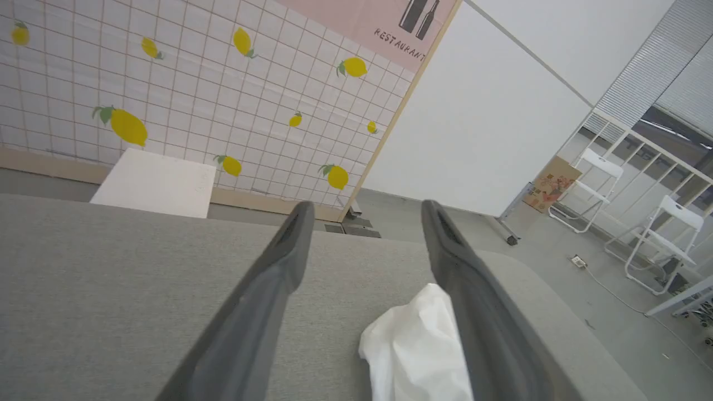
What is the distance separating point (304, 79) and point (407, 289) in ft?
1.941

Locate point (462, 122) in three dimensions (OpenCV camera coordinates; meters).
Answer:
(0.478, -0.308, 1.226)

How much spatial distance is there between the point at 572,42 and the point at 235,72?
1400 millimetres

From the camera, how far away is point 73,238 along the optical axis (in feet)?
0.857

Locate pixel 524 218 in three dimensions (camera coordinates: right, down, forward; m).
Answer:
(1.454, 0.242, 2.332)

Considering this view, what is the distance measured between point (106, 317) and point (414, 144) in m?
1.148

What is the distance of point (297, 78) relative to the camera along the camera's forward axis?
2.373 feet

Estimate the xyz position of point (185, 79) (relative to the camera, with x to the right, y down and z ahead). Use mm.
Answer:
(-408, -267, 645)

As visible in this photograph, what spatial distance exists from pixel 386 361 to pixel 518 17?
126.9cm

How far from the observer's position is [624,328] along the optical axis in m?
1.534

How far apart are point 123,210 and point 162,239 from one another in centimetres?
7.1

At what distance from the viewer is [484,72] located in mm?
1108

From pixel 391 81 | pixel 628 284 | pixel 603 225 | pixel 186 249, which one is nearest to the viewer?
pixel 186 249

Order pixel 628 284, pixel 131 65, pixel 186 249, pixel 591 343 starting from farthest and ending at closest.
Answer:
pixel 628 284, pixel 131 65, pixel 591 343, pixel 186 249

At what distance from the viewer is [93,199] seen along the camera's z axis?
54.5 cm

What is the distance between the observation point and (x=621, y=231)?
2589 mm

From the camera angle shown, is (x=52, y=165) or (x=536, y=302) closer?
(x=536, y=302)

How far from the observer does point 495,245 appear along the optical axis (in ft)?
5.515

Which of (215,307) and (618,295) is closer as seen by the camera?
(215,307)

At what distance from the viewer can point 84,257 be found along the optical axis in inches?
9.84

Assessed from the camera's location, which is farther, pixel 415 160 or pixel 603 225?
pixel 603 225

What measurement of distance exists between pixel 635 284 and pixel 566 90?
208.3cm

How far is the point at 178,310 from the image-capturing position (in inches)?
9.59
